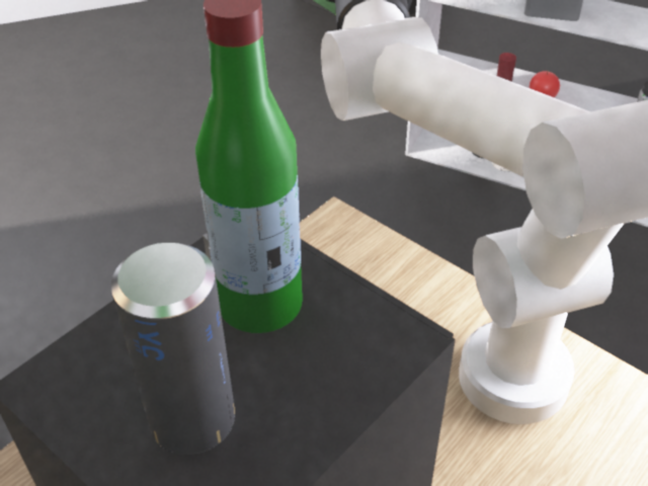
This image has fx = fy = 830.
- farther from lens, the spot at pixel x=605, y=27 or the bottle at x=248, y=176: spot at pixel x=605, y=27
- depth separation the can at x=176, y=344 to the spot at pixel x=332, y=161 (cm): 187.3
- camera-to-spot at pixel x=549, y=403 distance (cm): 78.0
- more distant of the spot at pixel x=167, y=106 / the spot at pixel x=357, y=371: spot at pixel x=167, y=106
- direct distance the bottle at x=248, y=176–the can at x=176, y=344 (cm): 10.7
- the spot at pixel x=553, y=352 to the spot at pixel x=106, y=160 dist (cm): 177.2
- estimated depth of the spot at pixel x=106, y=160 (cm): 230.9
